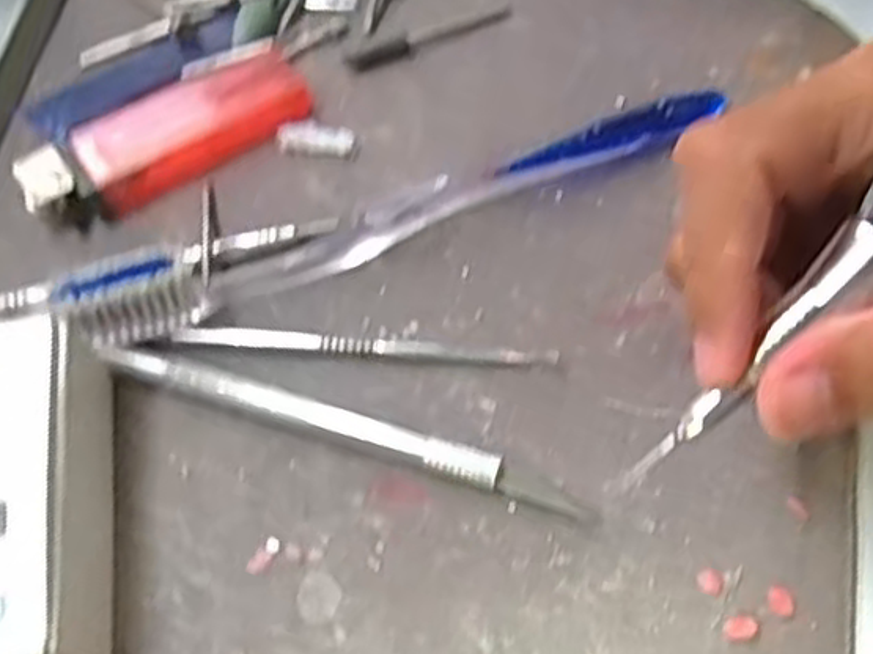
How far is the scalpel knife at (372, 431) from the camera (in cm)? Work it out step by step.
Opposite edges: (101, 354), (595, 514)
True size across the line of sight ≈ 12.9 cm
Size in pixels = √((595 - 101)² + (514 - 354)²) = 519 px
Focal length ≈ 990 px
Depth = focal length · true size / size in pixels = 990 · 12.9 / 519 = 24.6 cm
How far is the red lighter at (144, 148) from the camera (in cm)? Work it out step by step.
Opposite edges: (27, 210), (304, 76)
True size across the line of sight ≈ 8.5 cm
Size in pixels = √((304 - 27)² + (210 - 76)²) = 308 px
Depth = focal length · true size / size in pixels = 990 · 8.5 / 308 = 27.3 cm
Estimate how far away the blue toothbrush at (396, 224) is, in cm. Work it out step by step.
Opposite edges: (75, 324), (718, 111)
True size across the line of sight ≈ 18.0 cm
Size in pixels = √((718 - 75)² + (324 - 111)²) = 677 px
Depth = focal length · true size / size in pixels = 990 · 18.0 / 677 = 26.3 cm
